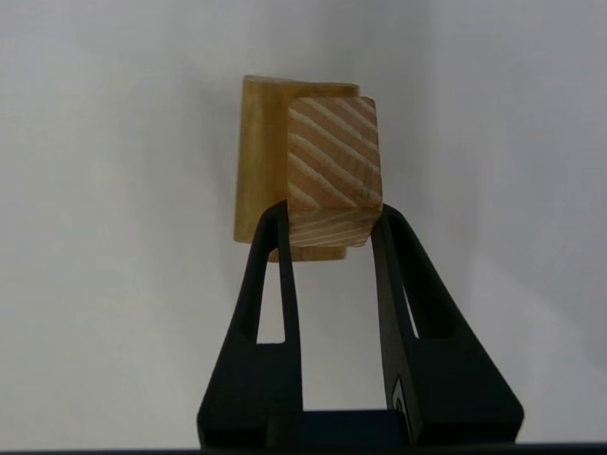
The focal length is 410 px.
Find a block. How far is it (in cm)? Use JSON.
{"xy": [333, 150], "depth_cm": 10.7}
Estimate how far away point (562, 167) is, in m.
0.184
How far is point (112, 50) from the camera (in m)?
0.154
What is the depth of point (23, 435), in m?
0.232
